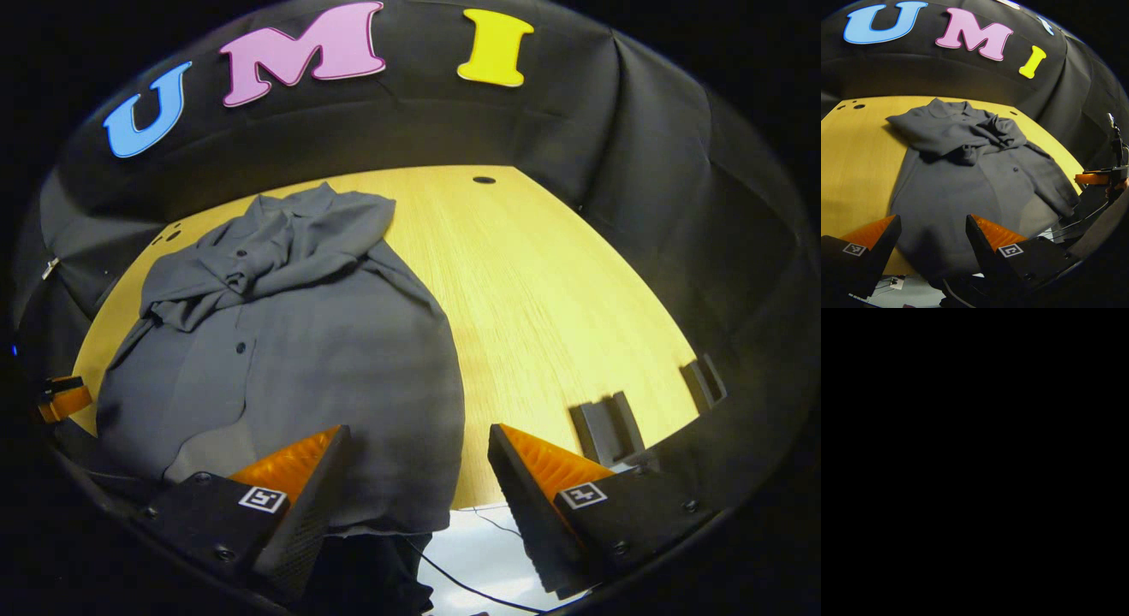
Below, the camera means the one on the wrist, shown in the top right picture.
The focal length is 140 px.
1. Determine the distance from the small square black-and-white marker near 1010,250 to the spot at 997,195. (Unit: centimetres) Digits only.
18.6
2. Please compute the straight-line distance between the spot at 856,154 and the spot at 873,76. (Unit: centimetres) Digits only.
45.4
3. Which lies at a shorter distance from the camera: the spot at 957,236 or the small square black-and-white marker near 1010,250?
small square black-and-white marker near 1010,250
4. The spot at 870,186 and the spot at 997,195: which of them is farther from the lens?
spot at 997,195
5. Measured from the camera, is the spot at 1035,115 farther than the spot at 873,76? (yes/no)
yes
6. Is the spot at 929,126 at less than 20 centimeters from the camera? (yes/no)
no
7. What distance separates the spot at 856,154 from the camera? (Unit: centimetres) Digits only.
21.9
